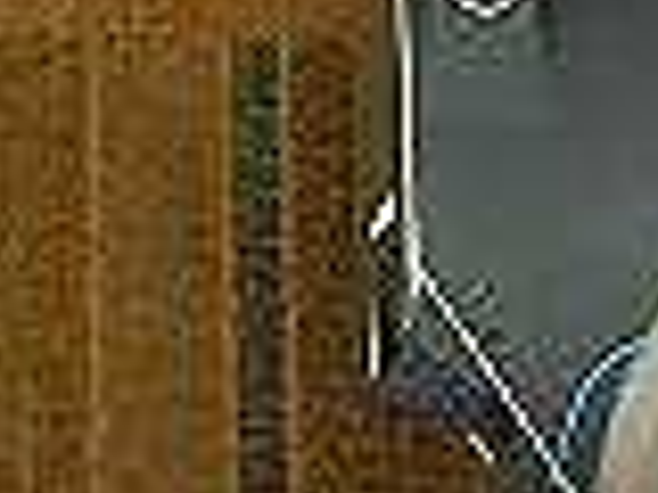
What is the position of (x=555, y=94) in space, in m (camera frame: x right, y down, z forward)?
(0.144, -0.098, 0.458)

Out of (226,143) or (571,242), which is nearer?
(571,242)

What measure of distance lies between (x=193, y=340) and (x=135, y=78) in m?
0.251

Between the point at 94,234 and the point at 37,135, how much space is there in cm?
10.3

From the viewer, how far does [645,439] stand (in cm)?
13.1

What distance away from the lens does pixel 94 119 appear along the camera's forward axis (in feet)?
2.400

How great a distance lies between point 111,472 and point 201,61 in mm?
382

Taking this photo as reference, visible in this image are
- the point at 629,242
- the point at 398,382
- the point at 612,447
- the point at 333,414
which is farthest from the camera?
the point at 333,414

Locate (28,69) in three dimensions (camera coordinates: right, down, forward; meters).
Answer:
(-0.268, -0.163, 0.733)

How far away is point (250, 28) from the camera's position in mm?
734

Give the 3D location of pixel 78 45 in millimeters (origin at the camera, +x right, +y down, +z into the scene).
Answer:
(-227, -188, 734)

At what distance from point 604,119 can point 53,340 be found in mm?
522

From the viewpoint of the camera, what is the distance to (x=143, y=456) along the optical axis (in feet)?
2.375

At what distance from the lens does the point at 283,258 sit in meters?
0.729

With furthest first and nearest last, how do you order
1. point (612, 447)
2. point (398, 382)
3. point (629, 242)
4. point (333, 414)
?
point (333, 414), point (398, 382), point (629, 242), point (612, 447)

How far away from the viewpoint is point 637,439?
135 mm

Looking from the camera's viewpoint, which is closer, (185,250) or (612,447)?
(612,447)

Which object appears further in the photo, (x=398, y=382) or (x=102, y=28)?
(x=102, y=28)

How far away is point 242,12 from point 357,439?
42.4 centimetres

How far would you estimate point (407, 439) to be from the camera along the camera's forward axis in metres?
0.726

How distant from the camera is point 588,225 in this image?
17.46 inches

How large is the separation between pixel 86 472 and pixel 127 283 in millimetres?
168

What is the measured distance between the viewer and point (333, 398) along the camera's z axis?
0.726 meters
